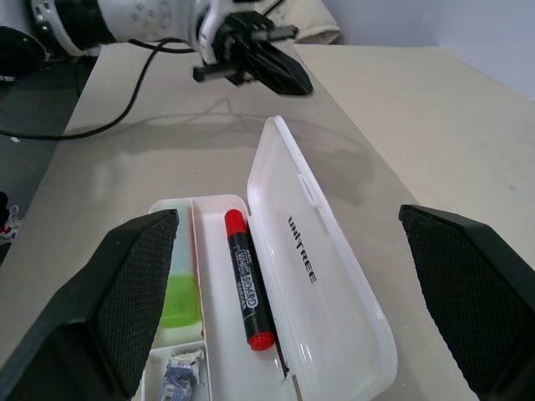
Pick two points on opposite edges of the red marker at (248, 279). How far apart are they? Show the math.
Physical size ≈ 1.7 cm
Endpoints: (236, 282), (258, 277)
Size in pixels = √((258 - 236)² + (282 - 277)²) = 23 px
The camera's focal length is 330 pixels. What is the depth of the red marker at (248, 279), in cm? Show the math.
Distance = focal length × physical size / size in pixels = 330 × 1.7 / 23 = 24.4 cm
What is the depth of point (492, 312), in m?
0.06
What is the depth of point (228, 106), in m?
0.47
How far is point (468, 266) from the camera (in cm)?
7.0
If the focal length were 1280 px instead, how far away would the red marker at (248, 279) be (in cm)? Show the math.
Distance = focal length × physical size / size in pixels = 1280 × 1.7 / 23 = 94.6 cm
